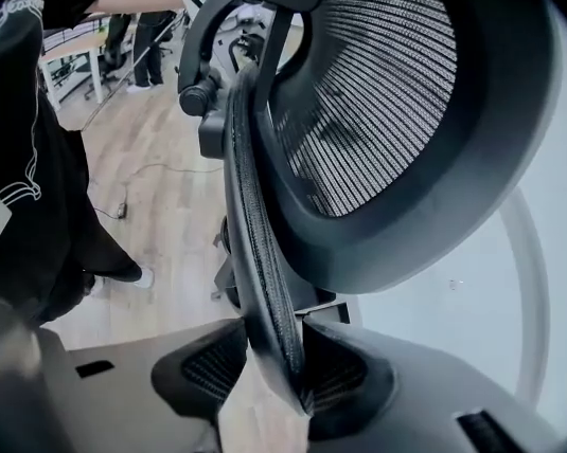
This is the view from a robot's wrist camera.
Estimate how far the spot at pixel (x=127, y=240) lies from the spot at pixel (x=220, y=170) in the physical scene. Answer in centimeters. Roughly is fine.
89 centimeters
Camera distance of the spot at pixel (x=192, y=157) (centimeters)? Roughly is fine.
119 centimeters
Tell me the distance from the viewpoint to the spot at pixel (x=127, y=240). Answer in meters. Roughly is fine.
0.75 meters
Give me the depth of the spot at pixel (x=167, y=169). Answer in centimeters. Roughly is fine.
105 centimeters
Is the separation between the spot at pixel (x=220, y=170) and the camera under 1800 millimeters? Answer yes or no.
yes
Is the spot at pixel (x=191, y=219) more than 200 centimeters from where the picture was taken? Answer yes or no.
no
